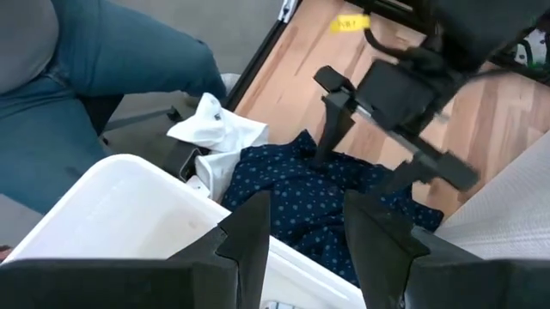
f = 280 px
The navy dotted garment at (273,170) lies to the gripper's left.
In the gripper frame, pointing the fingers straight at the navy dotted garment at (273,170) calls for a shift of 16 mm left and 79 mm down.
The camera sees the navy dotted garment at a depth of 335 mm.
